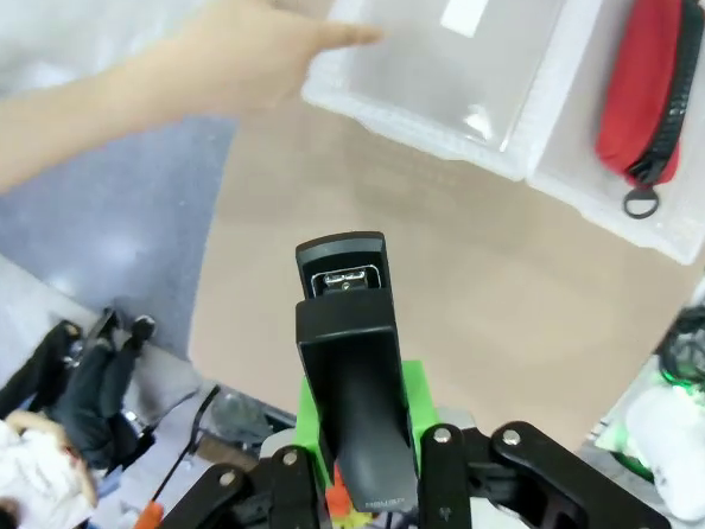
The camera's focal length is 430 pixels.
Measured from the camera, the point at (215, 444) sits behind the pouch seen at (650, 83) by one thousand one hundred fifty-three millimetres.
Ranking the black stapler seen at (348, 361) and the point at (445, 89) by depth, the farther comes out as the point at (445, 89).
The depth of the point at (507, 365) is five hundred millimetres.
Looking through the camera, the point at (700, 231) is about three hundred thirty millimetres away.
